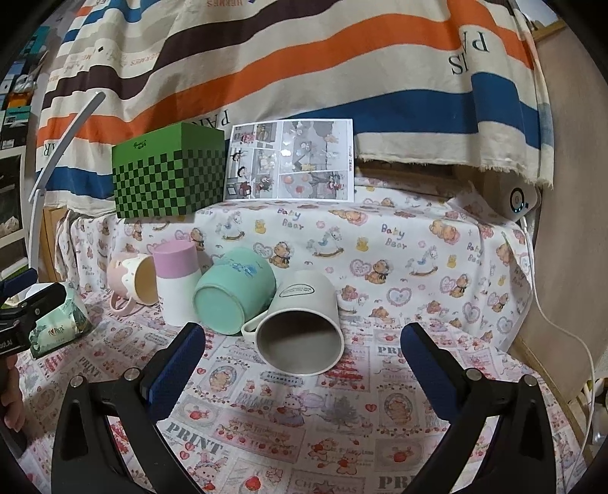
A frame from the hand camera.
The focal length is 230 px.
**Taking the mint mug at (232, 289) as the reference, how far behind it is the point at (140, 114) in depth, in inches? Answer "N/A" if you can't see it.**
2.4 in

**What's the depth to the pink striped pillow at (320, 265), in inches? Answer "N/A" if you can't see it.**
N/A

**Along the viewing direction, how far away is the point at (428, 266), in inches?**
11.1 in

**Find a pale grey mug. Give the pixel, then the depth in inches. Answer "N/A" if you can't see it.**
(304, 327), 11.7 in

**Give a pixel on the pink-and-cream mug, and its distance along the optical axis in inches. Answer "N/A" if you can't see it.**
(131, 279), 11.2 in

